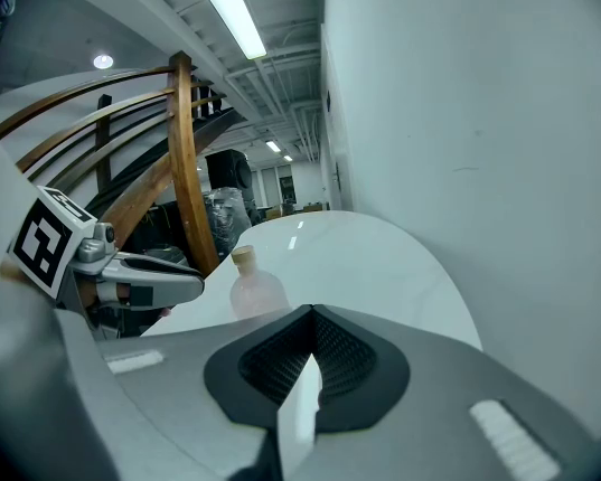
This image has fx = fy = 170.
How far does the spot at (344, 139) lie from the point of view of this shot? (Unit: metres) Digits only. 0.978
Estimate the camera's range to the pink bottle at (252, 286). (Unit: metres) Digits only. 0.205
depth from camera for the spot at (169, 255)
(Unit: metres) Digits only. 0.897
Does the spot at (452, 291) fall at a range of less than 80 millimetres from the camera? No.
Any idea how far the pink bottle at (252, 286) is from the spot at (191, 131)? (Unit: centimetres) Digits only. 147.4
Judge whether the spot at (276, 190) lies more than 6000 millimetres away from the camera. No.
